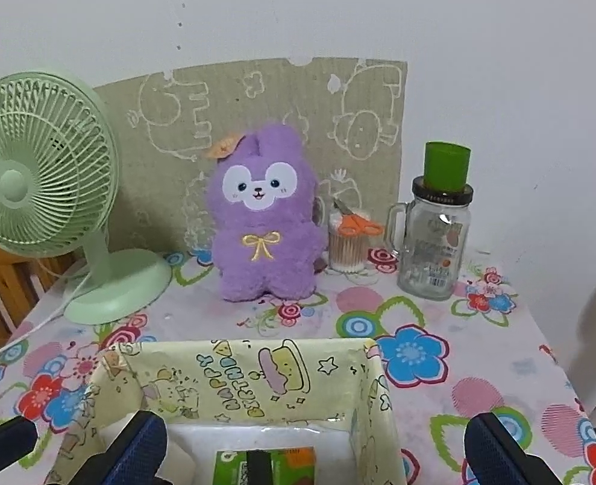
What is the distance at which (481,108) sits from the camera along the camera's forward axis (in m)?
0.46

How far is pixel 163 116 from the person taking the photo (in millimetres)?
492

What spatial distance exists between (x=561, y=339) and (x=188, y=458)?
76.4cm

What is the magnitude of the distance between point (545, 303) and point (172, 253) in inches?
26.92

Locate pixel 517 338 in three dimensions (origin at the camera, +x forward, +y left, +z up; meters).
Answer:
(0.364, -0.254, -0.101)

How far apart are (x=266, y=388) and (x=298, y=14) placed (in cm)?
44.3

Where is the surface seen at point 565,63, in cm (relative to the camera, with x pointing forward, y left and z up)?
(40.8, -39.1, 29.8)

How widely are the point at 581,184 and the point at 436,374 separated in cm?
44.6

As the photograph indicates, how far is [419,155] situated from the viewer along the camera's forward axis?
1.646 feet

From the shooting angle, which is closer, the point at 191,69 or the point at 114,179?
the point at 114,179

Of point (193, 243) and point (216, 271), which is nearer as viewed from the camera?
point (216, 271)

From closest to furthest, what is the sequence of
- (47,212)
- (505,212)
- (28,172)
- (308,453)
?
(308,453), (28,172), (47,212), (505,212)

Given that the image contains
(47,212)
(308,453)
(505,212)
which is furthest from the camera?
(505,212)

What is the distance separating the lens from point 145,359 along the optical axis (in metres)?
0.24

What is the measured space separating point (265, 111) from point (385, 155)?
17.6cm

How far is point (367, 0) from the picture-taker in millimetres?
410

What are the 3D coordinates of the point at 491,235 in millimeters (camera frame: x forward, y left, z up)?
(545, -311, 22)

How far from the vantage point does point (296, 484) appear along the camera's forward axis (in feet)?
0.66

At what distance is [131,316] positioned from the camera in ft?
1.43

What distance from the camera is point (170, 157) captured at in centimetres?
51.8

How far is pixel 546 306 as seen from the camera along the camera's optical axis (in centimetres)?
59.7

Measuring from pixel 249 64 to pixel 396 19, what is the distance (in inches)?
7.97

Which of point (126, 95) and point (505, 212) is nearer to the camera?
point (126, 95)
